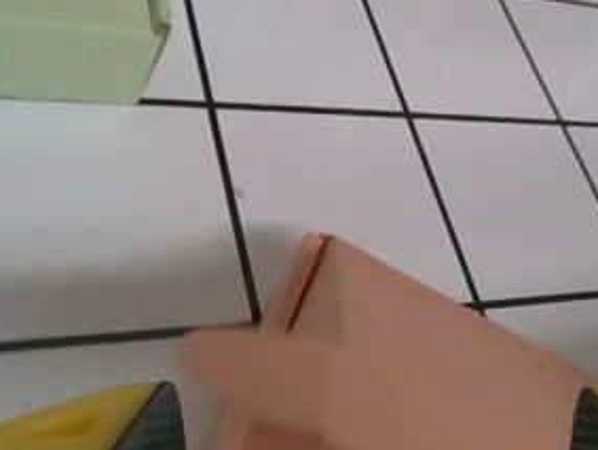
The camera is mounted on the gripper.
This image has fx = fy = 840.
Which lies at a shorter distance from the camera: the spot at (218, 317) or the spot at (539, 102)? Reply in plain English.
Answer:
Should be the spot at (218, 317).
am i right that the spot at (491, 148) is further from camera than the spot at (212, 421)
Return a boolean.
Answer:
True
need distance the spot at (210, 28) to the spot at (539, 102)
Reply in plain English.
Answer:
About 19 cm, straight-line.
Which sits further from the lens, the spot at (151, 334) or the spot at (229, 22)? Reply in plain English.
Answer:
The spot at (229, 22), it's more distant.
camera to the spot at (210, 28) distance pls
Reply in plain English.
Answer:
About 38 cm from the camera.
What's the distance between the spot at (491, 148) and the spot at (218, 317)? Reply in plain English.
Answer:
Just about 18 cm.
